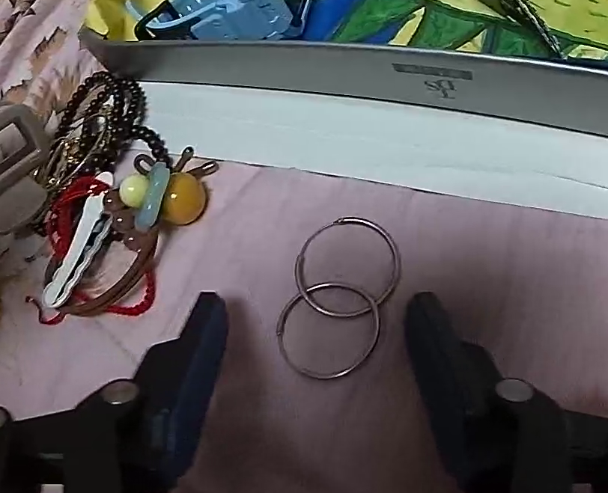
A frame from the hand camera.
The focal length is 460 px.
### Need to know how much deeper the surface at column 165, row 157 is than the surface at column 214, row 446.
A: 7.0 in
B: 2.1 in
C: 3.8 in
B

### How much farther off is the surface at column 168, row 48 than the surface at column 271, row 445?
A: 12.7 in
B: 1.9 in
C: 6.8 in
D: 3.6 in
B

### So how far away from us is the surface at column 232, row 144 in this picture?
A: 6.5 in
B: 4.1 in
A

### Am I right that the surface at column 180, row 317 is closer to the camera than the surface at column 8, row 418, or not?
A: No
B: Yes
A

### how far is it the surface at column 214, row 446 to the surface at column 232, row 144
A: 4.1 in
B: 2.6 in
A

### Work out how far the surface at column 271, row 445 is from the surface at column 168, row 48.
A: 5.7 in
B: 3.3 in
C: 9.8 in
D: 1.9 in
A

